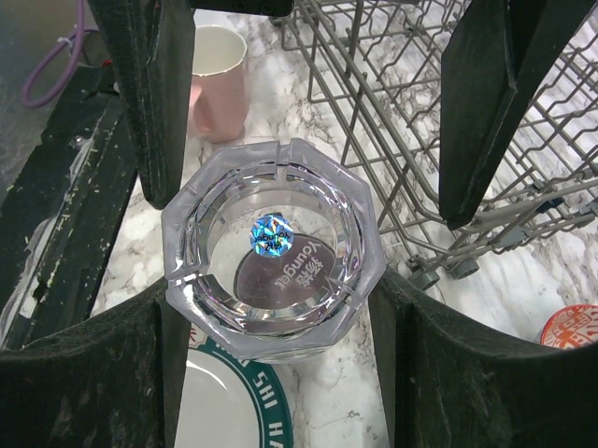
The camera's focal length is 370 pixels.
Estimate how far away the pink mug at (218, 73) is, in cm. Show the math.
Actual size ≈ 12.6 cm
Edges: (218, 25), (218, 142)
Apparent size = 142 − 25 = 117 px
Depth = focal length × actual size / apparent size = 370 × 12.6 / 117 = 39.8 cm
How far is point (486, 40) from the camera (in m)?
0.10
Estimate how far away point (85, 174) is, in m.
0.42
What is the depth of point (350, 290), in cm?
10.1
